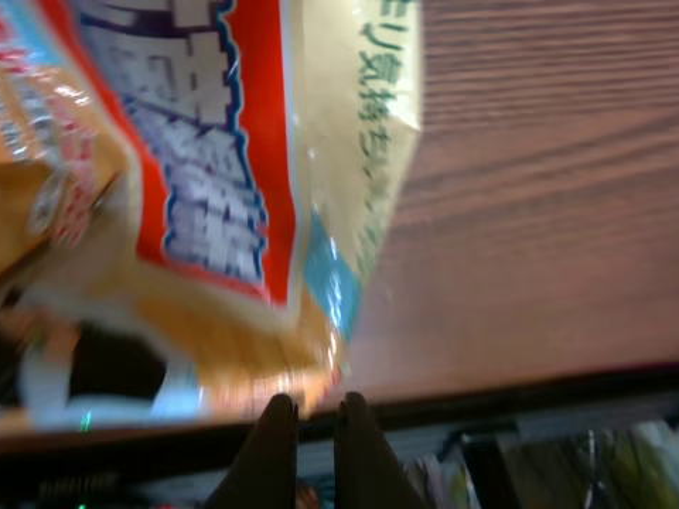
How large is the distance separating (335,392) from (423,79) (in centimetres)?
19.8

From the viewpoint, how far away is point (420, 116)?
0.138 m

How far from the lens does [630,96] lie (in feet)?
0.480

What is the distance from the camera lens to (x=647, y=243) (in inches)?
8.27

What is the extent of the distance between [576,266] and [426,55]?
137 mm

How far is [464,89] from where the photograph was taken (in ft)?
0.439

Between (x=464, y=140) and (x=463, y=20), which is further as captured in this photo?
(x=464, y=140)

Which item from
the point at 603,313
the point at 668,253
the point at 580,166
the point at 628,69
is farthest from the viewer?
the point at 603,313

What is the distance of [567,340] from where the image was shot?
272mm

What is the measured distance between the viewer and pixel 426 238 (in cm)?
18.1

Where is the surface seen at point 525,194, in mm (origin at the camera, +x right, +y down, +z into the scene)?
(67, -22, 172)

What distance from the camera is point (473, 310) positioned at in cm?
23.0

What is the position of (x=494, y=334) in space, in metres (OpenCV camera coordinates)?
(0.083, 0.043, 0.253)

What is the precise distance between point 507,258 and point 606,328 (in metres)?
0.112

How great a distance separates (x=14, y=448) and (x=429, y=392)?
0.249 meters

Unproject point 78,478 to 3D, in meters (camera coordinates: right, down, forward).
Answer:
(-0.152, 0.131, 0.255)

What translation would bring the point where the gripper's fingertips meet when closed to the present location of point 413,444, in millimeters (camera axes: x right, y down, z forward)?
(57, 94, 218)

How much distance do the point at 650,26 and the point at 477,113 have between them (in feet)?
0.158

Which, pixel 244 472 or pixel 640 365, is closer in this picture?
pixel 244 472

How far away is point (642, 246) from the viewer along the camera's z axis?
0.212 m

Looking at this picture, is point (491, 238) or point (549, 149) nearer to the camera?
point (549, 149)

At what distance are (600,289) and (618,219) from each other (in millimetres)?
54

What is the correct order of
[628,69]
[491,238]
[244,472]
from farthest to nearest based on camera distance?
1. [491,238]
2. [628,69]
3. [244,472]

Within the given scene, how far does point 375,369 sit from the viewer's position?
262mm

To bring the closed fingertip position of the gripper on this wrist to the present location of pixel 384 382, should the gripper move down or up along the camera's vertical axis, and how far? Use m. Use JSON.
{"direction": "down", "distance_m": 0.043}

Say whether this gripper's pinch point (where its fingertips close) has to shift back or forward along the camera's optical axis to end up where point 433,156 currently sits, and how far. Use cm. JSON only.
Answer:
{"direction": "forward", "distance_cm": 5.6}

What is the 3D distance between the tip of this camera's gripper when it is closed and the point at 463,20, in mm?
104
